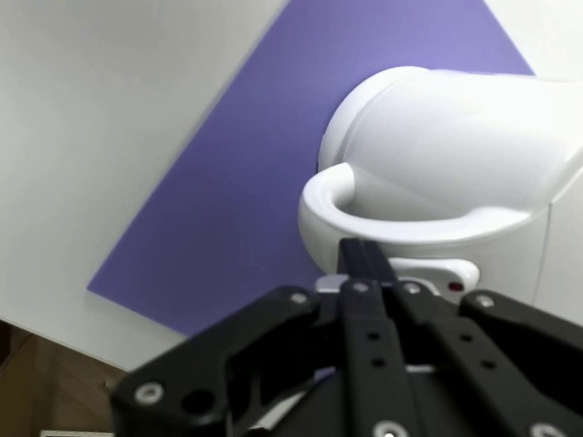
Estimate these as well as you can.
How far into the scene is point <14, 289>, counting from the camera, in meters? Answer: It's about 0.274 m away.
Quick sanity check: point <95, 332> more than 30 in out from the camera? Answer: no
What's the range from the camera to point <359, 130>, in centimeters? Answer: 28.3 cm from the camera.
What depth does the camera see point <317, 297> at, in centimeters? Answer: Roughly 12.6 cm from the viewpoint.
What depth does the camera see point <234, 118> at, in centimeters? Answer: Estimated at 29.0 cm.
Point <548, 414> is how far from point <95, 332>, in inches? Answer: Close to 11.5 in.
